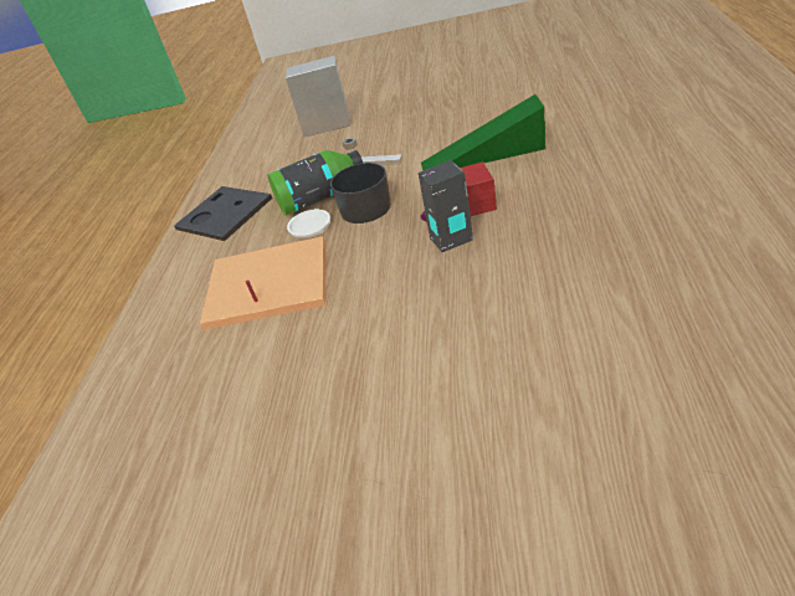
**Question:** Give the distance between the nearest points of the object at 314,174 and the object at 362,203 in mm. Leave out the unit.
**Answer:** 8

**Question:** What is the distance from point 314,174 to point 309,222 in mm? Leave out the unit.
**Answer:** 64

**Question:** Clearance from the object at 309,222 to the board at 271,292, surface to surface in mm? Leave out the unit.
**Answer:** 13

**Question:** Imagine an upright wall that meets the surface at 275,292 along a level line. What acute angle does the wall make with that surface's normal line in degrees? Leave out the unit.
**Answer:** 0

